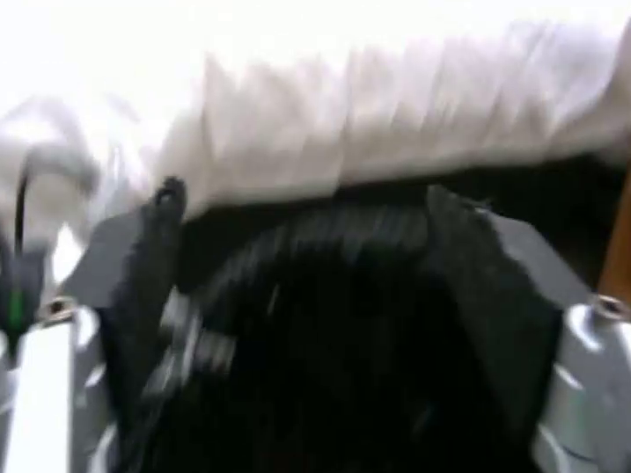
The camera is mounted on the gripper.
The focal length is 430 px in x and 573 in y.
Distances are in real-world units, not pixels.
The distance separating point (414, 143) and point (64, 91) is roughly 57.7 centimeters.
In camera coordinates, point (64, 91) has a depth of 58.5 centimeters.
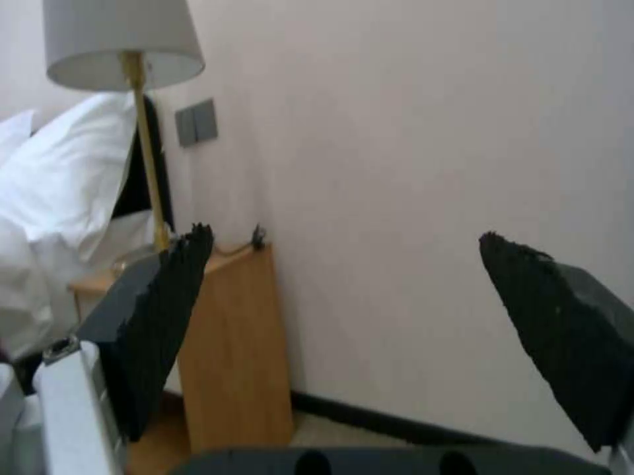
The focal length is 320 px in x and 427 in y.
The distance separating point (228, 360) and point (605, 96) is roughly 81.6 centimeters.
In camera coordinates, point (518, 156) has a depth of 62.5 centimeters.
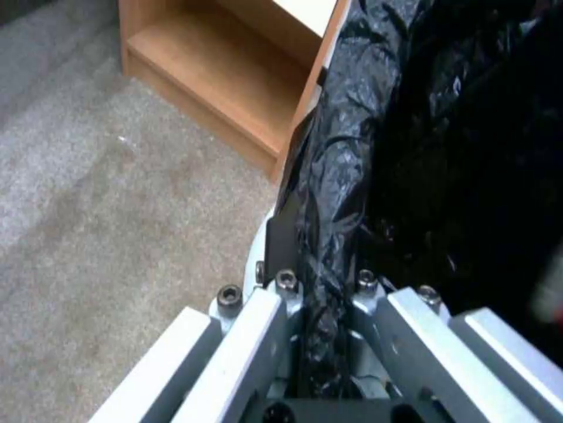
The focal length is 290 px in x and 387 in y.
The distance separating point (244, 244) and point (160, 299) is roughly 16.9 centimeters.
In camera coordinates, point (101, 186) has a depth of 51.4 centimeters.
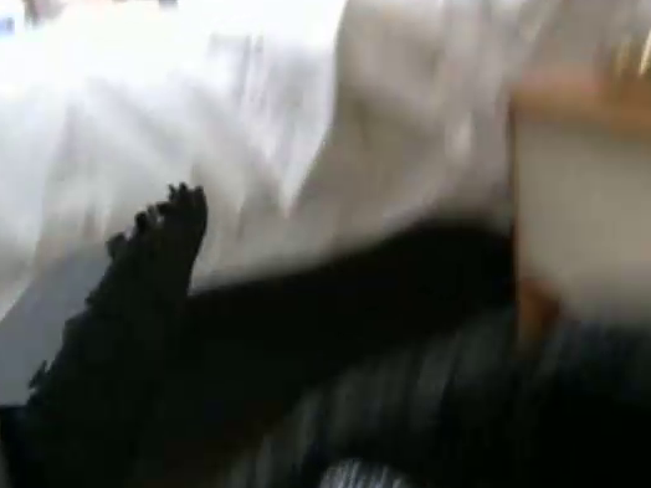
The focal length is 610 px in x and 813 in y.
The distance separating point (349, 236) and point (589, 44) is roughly 40.7 centimeters.
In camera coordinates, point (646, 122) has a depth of 43.4 centimeters.
